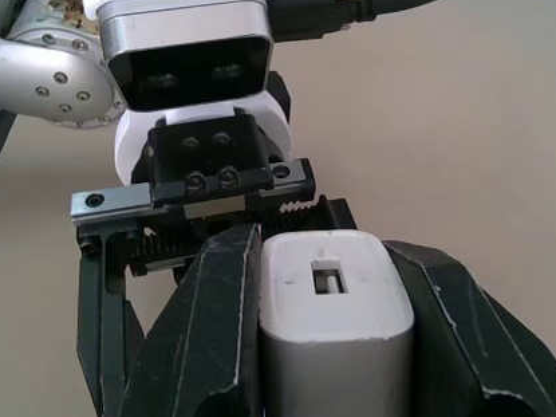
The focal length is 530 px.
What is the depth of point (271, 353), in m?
0.072
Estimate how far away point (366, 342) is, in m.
0.070
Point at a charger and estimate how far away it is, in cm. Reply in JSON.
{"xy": [334, 321], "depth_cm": 7.3}
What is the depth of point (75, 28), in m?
0.223
